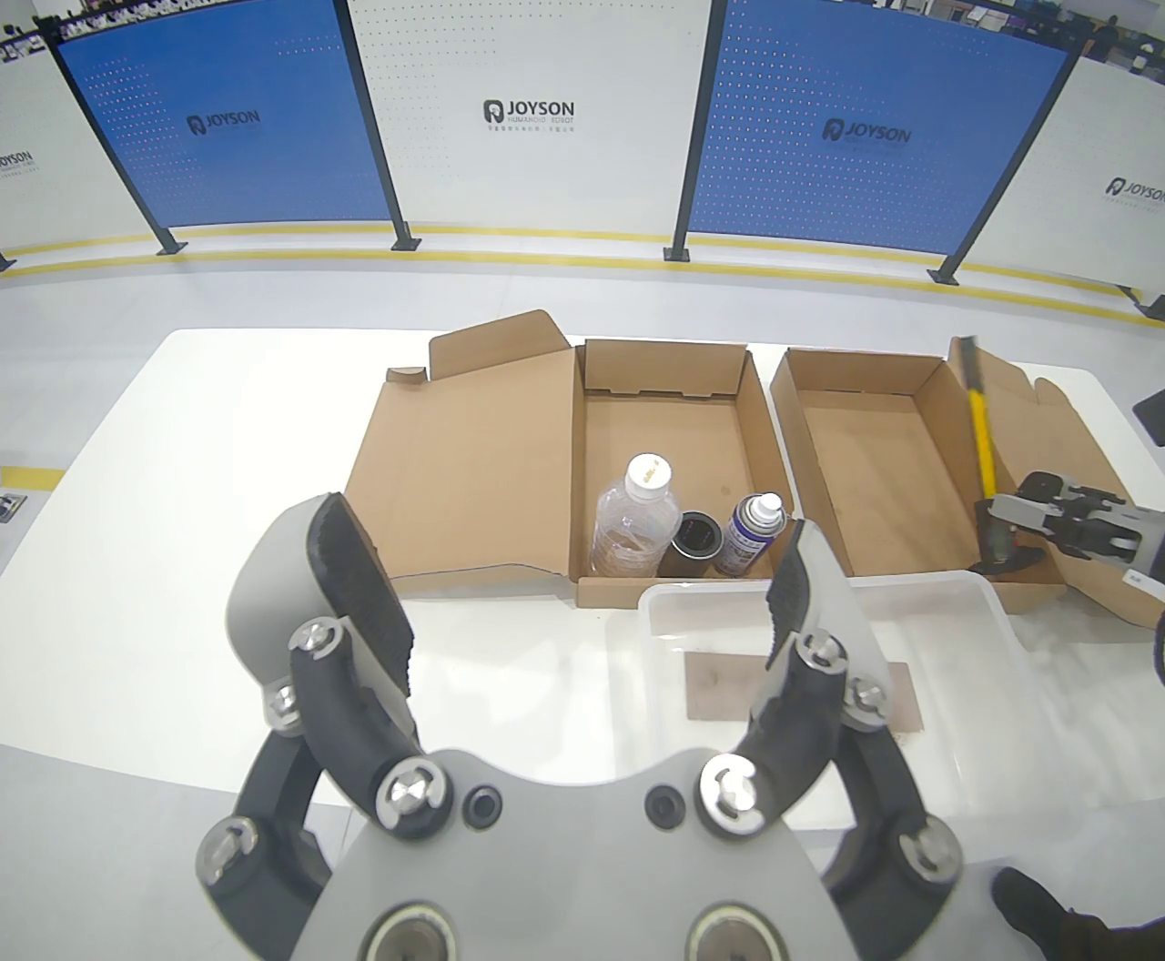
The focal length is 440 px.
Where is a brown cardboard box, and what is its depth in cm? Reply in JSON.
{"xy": [483, 469], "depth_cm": 47.4}
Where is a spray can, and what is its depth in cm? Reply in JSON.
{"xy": [758, 519], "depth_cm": 37.0}
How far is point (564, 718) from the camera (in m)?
0.380
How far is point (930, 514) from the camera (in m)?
0.488
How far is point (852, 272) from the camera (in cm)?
219.8
